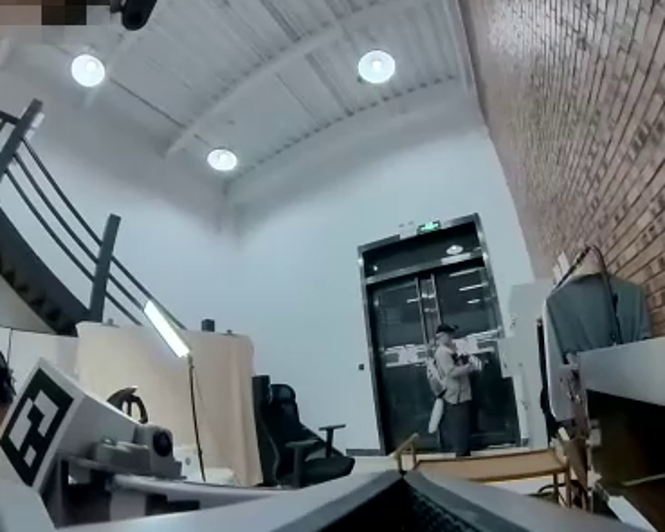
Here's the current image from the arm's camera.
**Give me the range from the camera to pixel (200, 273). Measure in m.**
5.47

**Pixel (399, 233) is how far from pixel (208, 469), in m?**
3.87

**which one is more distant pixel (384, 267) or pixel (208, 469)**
pixel (384, 267)

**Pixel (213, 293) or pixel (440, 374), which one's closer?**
pixel (440, 374)

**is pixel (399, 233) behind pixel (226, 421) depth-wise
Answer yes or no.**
Yes.

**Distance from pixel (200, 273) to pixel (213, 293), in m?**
0.45

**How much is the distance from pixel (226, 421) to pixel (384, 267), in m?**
3.07

